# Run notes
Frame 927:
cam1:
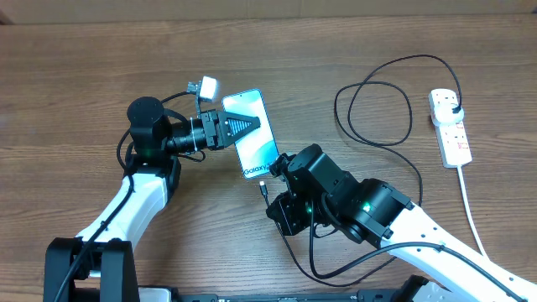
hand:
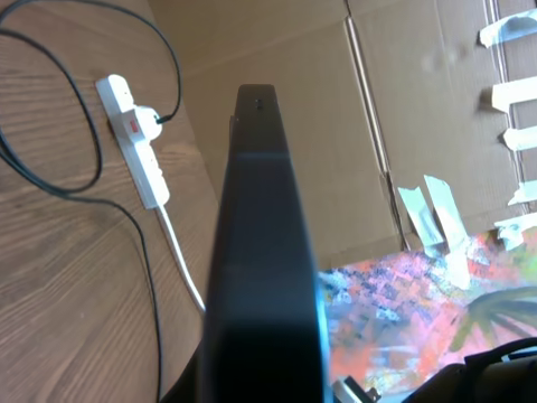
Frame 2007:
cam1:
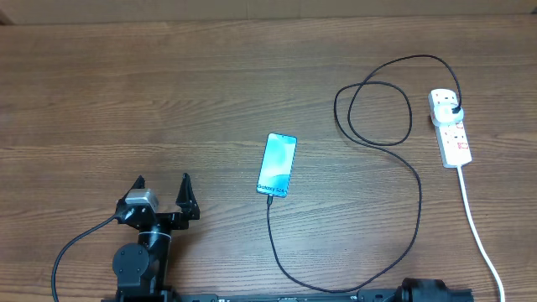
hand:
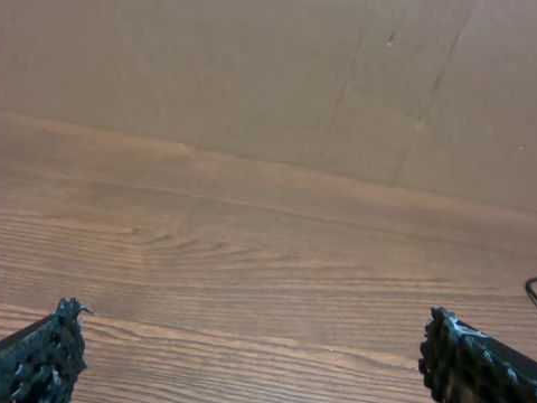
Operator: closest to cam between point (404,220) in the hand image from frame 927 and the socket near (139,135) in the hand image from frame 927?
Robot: socket near (139,135) in the hand image from frame 927
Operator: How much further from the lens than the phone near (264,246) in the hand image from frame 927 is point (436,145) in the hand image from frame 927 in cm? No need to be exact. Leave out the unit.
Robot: 85
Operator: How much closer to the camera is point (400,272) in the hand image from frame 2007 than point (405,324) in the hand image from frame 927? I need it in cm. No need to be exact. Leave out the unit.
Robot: 61
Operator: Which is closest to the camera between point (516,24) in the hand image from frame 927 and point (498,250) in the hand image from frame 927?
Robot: point (516,24) in the hand image from frame 927
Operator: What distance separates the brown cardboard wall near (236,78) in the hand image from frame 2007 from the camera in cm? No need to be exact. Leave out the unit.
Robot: 56
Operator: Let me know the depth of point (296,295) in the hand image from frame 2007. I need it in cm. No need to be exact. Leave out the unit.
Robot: 36
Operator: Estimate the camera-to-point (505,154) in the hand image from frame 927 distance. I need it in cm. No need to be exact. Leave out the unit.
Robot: 91
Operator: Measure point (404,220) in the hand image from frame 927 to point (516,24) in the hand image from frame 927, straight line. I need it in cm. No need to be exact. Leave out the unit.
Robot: 51
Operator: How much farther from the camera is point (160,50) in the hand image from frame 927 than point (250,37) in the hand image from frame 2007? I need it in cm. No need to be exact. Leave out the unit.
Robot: 30
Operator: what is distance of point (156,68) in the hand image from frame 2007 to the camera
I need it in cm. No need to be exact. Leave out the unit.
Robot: 55
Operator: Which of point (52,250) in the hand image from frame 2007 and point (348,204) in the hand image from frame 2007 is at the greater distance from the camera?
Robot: point (348,204) in the hand image from frame 2007
